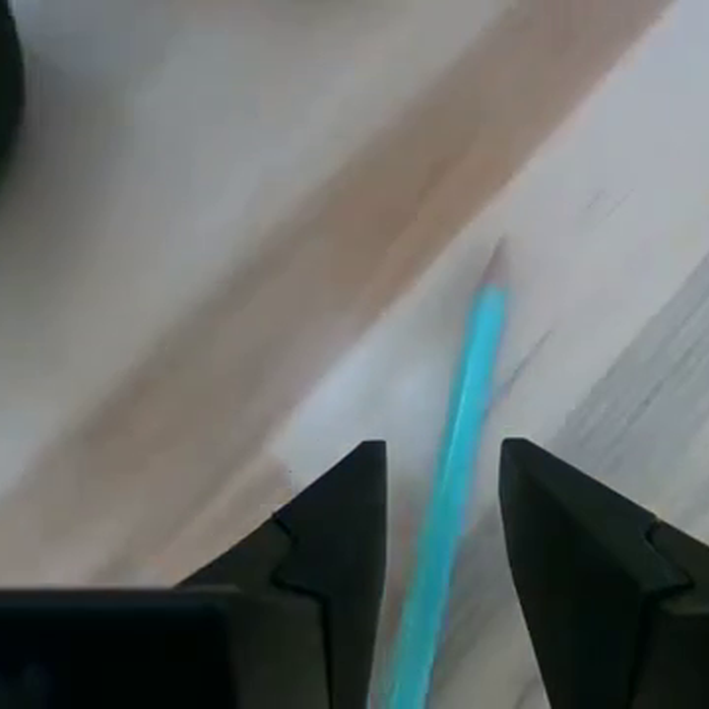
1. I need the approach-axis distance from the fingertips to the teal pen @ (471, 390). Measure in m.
0.025 metres in the pointing direction.
